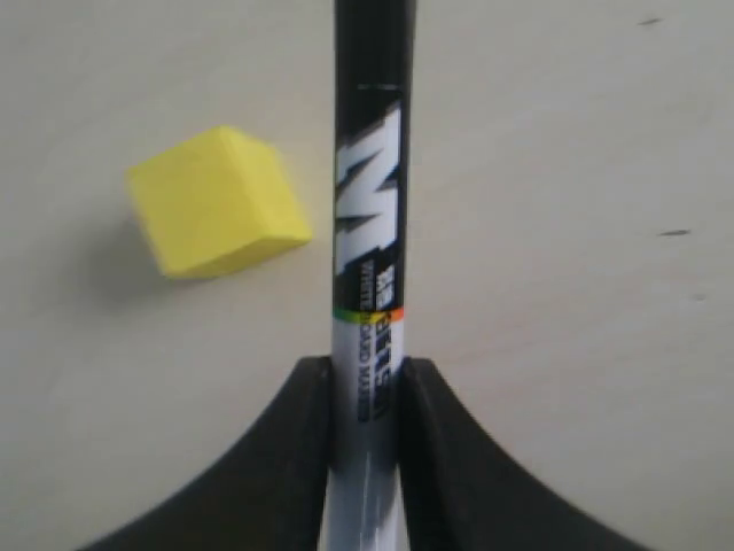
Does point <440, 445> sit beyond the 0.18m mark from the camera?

no

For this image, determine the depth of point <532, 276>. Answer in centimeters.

29.3cm

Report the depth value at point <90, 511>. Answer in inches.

14.1in

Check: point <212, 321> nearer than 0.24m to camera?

no

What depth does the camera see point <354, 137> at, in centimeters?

9.4cm

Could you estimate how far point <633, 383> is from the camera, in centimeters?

28.0cm

